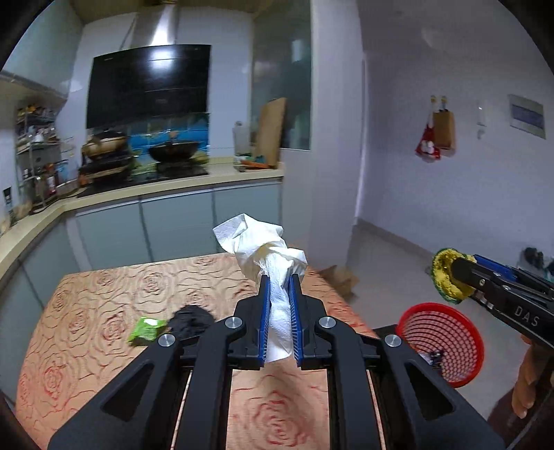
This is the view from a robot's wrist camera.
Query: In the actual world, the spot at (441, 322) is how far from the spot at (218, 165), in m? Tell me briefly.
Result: roughly 1.3 m
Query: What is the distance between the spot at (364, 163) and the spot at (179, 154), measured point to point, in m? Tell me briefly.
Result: Around 2.0 m.
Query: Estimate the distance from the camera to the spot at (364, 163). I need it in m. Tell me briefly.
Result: Maybe 2.2 m.
